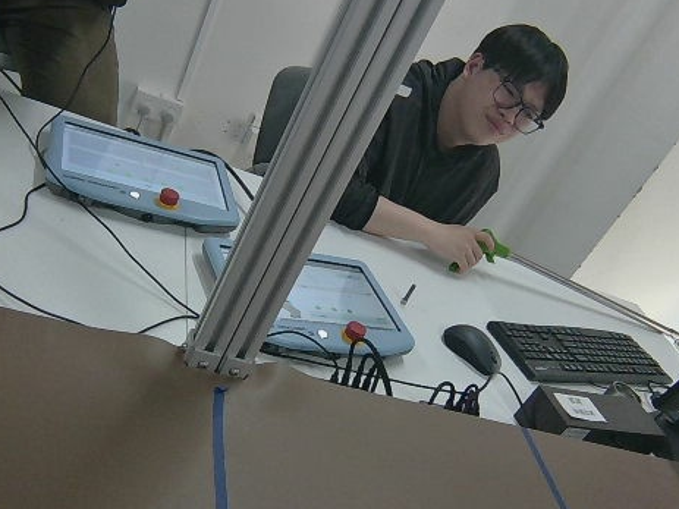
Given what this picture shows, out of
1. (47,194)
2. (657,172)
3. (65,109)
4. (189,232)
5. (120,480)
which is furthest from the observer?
(657,172)

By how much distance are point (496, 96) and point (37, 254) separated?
0.87 m

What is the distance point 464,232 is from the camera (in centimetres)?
135.4

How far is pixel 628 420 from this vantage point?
41.64 inches

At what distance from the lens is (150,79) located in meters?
2.43

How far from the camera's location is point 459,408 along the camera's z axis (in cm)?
90.5

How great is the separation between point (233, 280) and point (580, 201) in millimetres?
2089

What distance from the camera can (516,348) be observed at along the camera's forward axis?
119.9 centimetres

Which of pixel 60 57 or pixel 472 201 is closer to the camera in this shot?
pixel 60 57

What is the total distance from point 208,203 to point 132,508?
66.7 centimetres

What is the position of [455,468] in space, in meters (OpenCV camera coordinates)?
(0.122, 0.225, 0.710)

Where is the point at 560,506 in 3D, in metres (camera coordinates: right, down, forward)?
(0.241, 0.275, 0.738)

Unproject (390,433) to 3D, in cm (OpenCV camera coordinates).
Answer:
(5.4, 18.7, 70.6)

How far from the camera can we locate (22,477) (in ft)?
1.56

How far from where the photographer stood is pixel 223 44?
241.6cm

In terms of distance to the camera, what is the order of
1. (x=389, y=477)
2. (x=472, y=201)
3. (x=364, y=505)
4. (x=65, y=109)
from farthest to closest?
1. (x=472, y=201)
2. (x=65, y=109)
3. (x=389, y=477)
4. (x=364, y=505)

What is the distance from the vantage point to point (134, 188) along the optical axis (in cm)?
103.1

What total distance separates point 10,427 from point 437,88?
1111mm

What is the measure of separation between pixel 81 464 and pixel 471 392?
548 mm

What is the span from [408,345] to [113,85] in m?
0.81

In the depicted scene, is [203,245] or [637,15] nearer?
[203,245]

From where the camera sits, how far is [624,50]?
237.7cm

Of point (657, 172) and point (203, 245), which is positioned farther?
point (657, 172)
